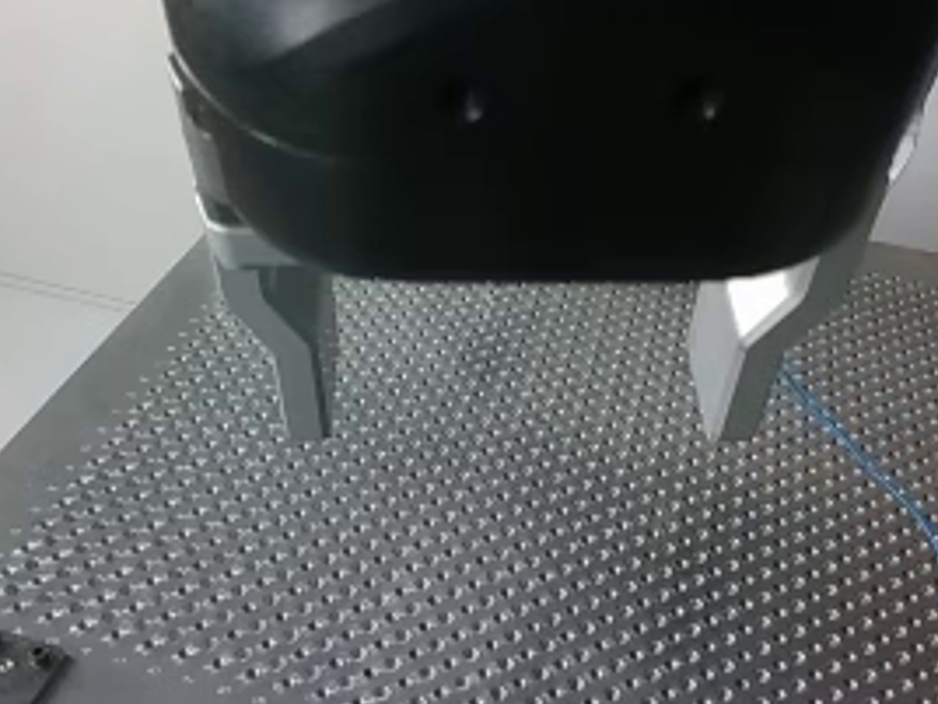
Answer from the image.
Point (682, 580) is 0 millimeters above the table.
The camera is 488 millimeters above the table.
